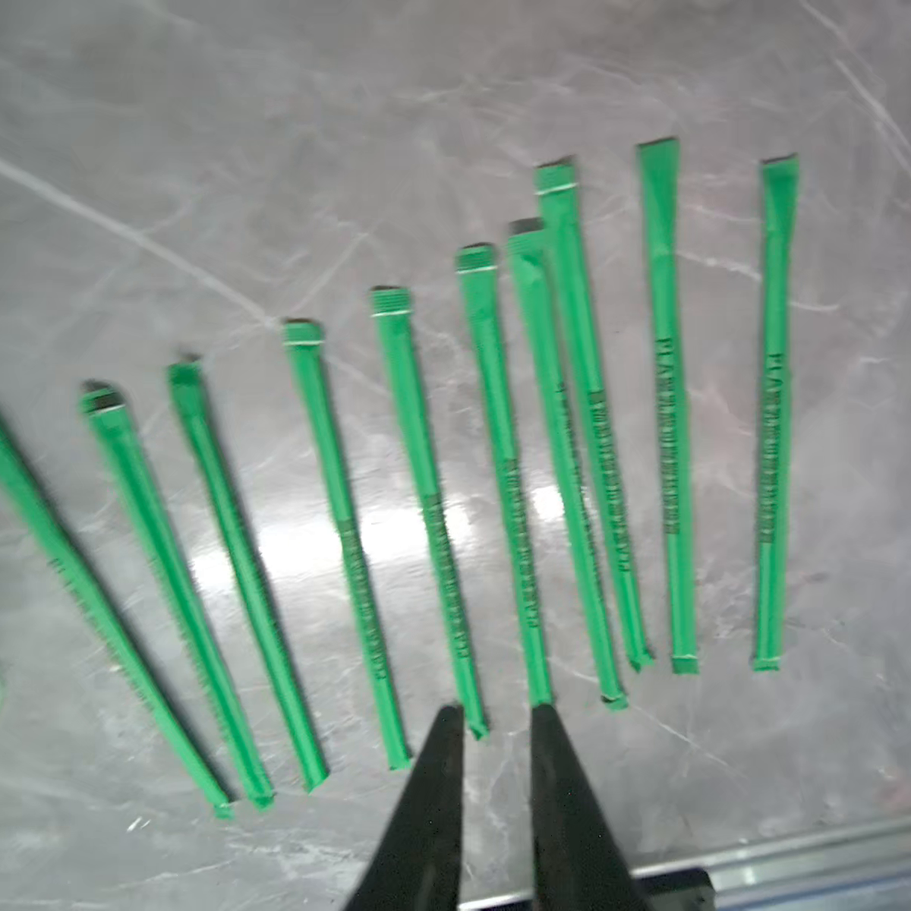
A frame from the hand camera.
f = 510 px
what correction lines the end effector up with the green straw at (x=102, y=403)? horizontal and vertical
Left: 6.0 in, then up: 0.4 in
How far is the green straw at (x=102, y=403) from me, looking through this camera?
8.0 in
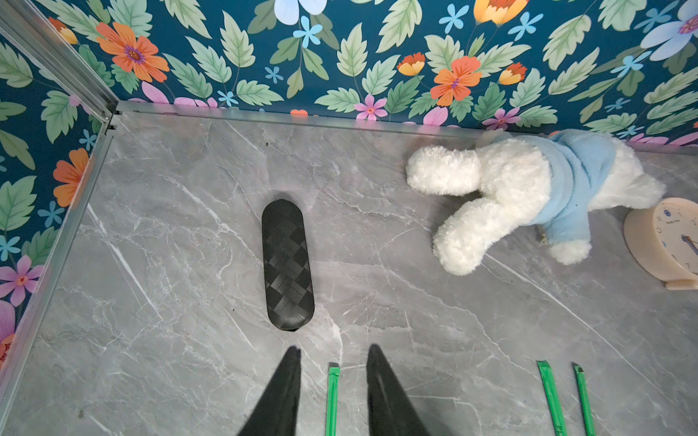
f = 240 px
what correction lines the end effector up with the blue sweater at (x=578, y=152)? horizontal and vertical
Right: 12.1 in, then up: 0.8 in
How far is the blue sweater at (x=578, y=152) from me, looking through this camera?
12.2 in
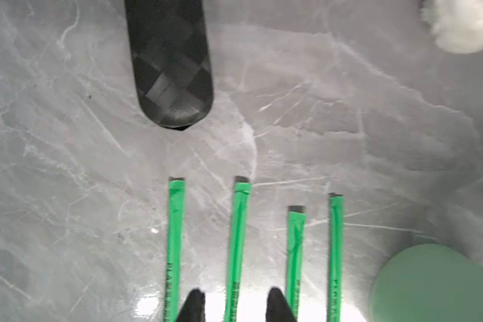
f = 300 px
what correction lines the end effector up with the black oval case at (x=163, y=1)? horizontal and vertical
Left: 2.2 in, then up: 2.7 in
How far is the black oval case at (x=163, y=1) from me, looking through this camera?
8.8 in
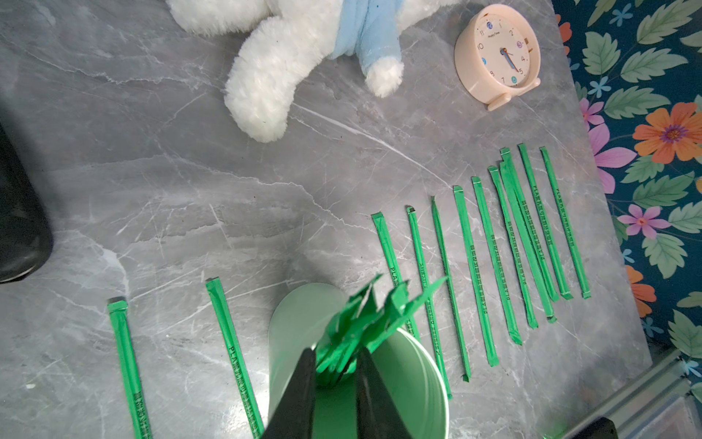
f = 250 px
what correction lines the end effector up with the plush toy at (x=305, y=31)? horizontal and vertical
Left: 1.2 in, then up: 5.2 in
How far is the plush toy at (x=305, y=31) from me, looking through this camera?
9.0 in
